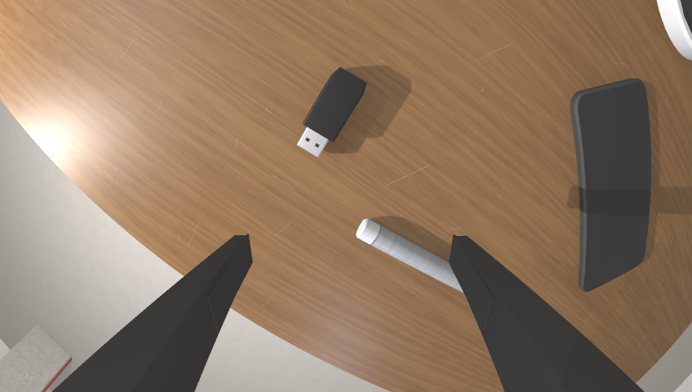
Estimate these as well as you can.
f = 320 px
In this image, the depth of the spot at (409, 60) is roughly 0.16 metres.
In this image, the depth of the phone located at (612, 179) is roughly 0.16 metres.
In this image, the depth of the spot at (662, 65) is roughly 0.14 metres.
In this image, the depth of the marker located at (406, 252) is roughly 0.18 metres.
In this image, the depth of the plug located at (331, 110) is roughly 0.16 metres.
In this image, the depth of the spot at (87, 343) is roughly 1.59 metres.
The phone located at (612, 179) and the plug located at (331, 110) sit about 0.19 metres from each other.
